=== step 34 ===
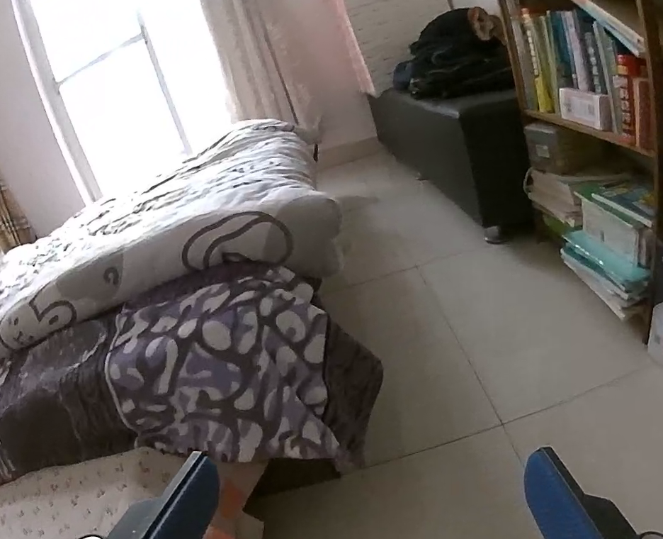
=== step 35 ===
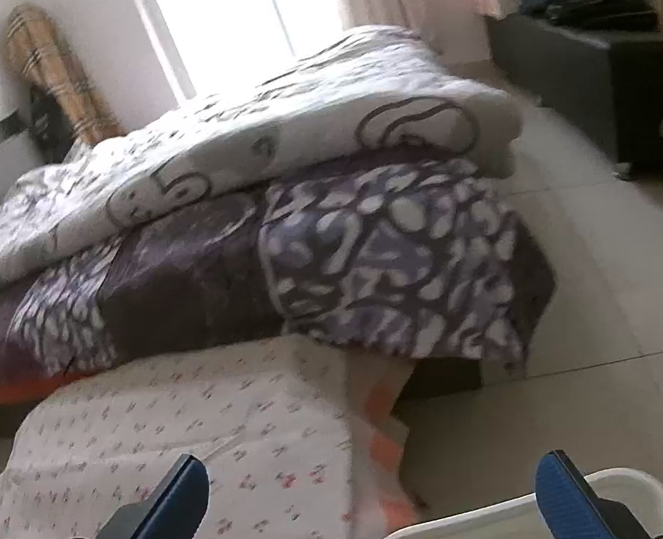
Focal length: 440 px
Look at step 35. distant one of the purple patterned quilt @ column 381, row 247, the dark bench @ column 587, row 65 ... dark bench
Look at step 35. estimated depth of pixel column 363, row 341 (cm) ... 48
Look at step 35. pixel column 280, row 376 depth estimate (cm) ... 42
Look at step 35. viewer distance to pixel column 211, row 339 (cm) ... 52
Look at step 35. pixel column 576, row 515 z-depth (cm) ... 7
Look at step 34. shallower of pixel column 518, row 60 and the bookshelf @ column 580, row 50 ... bookshelf @ column 580, row 50
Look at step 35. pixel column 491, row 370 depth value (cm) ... 65
